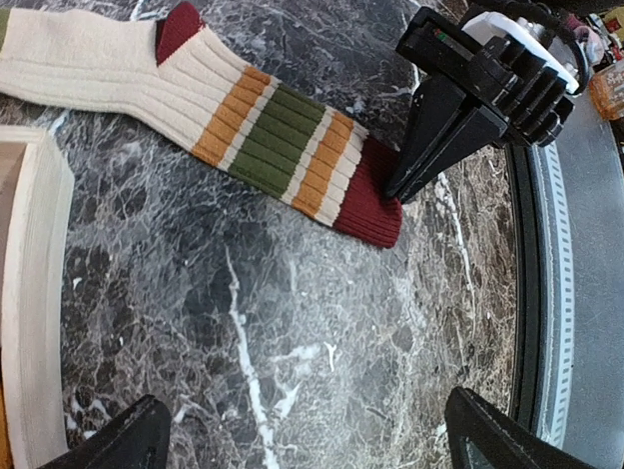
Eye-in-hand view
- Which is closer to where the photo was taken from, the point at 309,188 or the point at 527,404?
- the point at 309,188
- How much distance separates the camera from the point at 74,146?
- ~15 centimetres
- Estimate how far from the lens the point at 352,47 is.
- ~24 centimetres
